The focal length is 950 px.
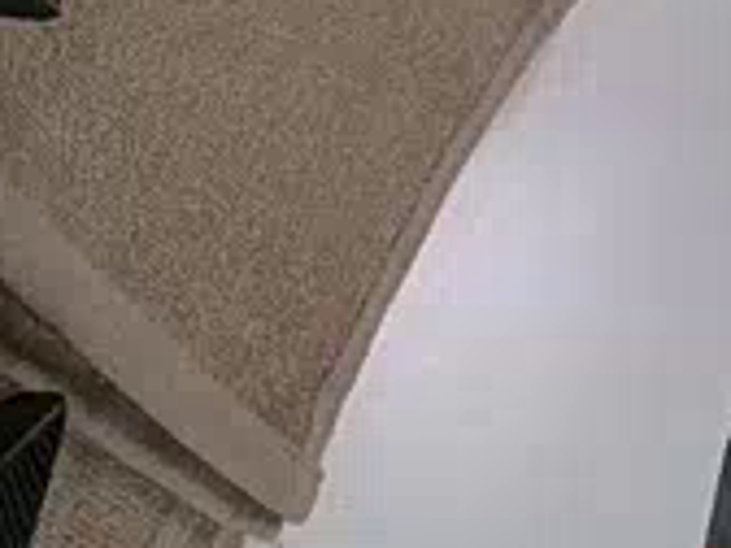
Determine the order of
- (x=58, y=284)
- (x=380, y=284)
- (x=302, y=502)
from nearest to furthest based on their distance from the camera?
(x=58, y=284) < (x=302, y=502) < (x=380, y=284)

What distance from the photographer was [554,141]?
356mm

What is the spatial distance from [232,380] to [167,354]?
0.03m

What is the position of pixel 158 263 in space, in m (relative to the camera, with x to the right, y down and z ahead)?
(-0.048, -0.003, 0.226)

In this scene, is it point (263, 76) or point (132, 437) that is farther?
point (263, 76)

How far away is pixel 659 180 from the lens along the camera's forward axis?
39.9 centimetres

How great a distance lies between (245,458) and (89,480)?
0.03 meters

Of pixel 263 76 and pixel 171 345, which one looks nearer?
pixel 171 345

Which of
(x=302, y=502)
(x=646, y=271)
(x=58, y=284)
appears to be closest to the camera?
(x=58, y=284)

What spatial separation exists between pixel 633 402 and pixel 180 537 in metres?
0.20

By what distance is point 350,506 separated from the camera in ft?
0.89

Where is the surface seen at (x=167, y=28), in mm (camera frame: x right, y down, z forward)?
(-50, -62, 236)

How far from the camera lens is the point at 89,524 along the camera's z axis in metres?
0.21

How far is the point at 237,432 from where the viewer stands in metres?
0.22

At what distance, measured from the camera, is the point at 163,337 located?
21.1 centimetres

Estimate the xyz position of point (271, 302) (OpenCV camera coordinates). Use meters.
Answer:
(-0.024, 0.007, 0.244)

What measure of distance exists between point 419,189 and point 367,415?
68 millimetres

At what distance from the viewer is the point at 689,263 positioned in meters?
0.41

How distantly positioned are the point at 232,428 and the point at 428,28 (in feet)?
0.47

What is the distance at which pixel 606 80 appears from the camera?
0.39m

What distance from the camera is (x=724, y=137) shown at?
0.44m

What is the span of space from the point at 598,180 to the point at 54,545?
0.25 meters
